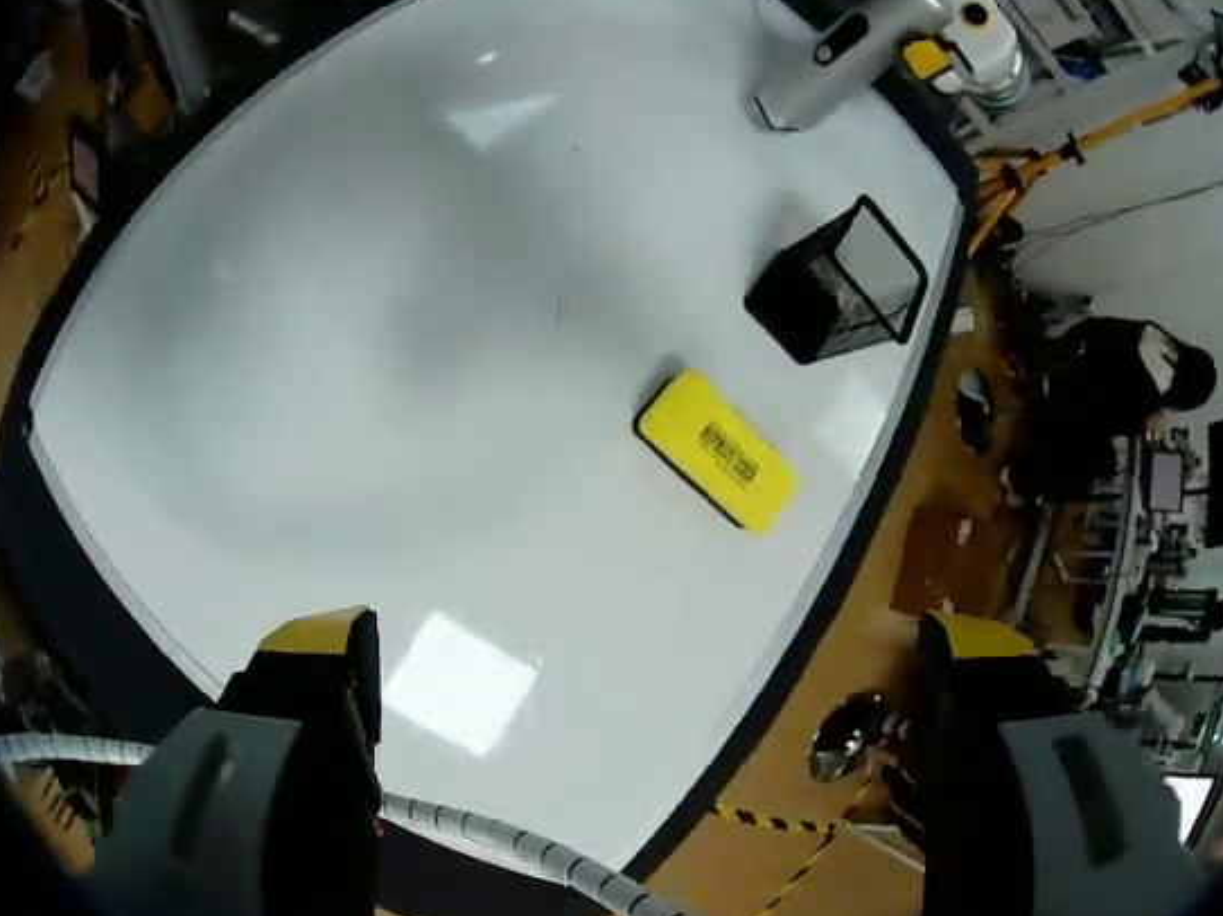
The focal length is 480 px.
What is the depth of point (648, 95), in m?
0.327
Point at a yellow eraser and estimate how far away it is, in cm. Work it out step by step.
Location: (689, 425)
Edges: (691, 484), (748, 423)
Span in the image = √((748 - 691)² + (484 - 423)²) = 83 px
Actual span ≈ 5.3 cm
Distance from the camera = focal length · actual span / span in the image = 480 · 5.3 / 83 = 30.7 cm
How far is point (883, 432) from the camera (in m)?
0.378
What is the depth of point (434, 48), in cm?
26.2
